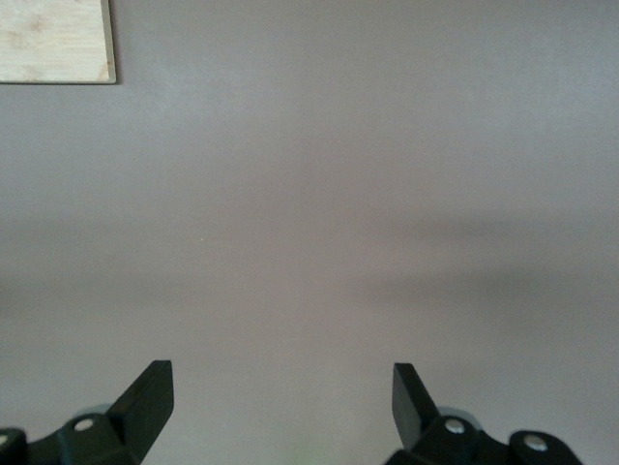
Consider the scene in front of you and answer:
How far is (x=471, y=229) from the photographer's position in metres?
0.494

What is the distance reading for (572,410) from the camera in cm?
55.0

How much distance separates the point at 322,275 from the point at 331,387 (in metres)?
0.180

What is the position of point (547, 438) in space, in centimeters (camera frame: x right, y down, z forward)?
(6.1, 5.3, 9.6)

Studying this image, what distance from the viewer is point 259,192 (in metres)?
0.496

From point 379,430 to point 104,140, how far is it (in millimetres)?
576

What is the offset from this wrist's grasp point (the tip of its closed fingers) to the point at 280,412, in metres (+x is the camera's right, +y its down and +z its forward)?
(-0.037, 0.216, 0.413)

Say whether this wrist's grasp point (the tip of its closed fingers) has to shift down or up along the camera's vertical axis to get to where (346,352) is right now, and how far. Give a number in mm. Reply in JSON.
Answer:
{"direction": "down", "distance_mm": 113}

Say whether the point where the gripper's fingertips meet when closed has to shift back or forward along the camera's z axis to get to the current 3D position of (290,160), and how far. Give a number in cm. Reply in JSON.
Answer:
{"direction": "forward", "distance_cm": 32.0}

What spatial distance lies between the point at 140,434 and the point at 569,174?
0.537 meters

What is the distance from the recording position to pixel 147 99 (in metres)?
0.474

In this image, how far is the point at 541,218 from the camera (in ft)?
1.595

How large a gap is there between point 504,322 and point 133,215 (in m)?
0.536

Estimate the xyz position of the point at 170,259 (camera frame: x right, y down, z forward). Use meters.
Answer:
(-0.198, 0.035, 0.525)

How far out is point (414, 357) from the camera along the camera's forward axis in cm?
54.3

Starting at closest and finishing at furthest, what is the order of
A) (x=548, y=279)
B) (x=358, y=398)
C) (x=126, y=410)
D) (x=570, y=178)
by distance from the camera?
(x=126, y=410)
(x=570, y=178)
(x=548, y=279)
(x=358, y=398)

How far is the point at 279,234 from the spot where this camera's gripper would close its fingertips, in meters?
0.351

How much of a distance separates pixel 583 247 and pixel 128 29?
2.121 ft

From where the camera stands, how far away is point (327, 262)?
0.514 meters

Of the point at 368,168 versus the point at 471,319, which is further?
the point at 471,319

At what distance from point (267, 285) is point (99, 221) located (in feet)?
0.819

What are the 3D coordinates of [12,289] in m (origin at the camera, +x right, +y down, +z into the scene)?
(-0.443, 0.081, 0.548)

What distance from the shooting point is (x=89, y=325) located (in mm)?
556

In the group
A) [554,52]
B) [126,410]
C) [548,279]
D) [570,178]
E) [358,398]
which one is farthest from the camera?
[358,398]

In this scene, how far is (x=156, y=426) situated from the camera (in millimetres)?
133

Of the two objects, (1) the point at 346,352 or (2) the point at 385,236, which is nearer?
(2) the point at 385,236

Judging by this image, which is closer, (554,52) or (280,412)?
(554,52)
